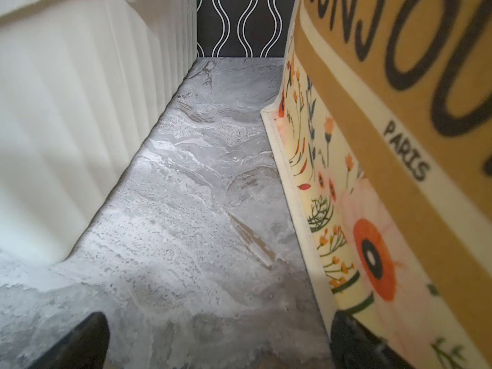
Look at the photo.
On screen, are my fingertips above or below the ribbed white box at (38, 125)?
below
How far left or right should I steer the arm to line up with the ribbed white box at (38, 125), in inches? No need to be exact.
3 inches left
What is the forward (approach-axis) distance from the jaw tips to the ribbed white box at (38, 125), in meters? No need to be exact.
0.05 meters
